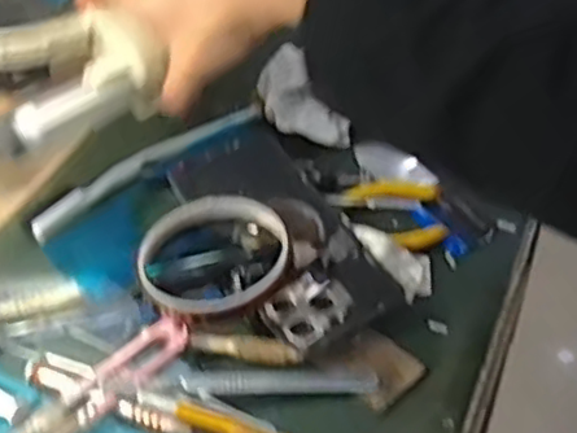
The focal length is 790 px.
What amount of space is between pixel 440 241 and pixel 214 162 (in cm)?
14.6

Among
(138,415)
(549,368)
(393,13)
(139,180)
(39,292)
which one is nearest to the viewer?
(393,13)

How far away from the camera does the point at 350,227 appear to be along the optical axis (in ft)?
1.502

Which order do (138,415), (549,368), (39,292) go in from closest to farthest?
(138,415) → (39,292) → (549,368)

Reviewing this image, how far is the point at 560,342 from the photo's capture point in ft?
3.862

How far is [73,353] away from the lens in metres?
0.409

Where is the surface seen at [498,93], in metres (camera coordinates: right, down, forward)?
(0.088, -0.051, 0.331)

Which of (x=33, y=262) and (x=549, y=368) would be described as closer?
(x=33, y=262)

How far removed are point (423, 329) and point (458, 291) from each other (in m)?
0.033

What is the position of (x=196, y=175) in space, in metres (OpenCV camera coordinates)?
(-0.057, -0.025, 0.484)

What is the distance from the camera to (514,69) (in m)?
0.323

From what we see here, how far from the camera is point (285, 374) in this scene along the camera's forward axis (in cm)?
40.3

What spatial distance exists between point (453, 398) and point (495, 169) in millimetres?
116

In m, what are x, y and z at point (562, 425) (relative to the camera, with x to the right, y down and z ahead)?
(0.397, 0.304, 1.153)

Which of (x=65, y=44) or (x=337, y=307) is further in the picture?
(x=65, y=44)

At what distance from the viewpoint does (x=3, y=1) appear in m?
0.589

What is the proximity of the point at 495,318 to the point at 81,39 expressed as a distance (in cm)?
29.4

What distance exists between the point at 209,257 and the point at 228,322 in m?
0.054

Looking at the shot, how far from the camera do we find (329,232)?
1.489 ft

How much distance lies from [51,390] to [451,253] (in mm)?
233

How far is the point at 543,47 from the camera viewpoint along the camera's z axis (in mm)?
316

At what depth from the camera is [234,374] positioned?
1.325ft

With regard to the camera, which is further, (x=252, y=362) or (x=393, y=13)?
(x=252, y=362)
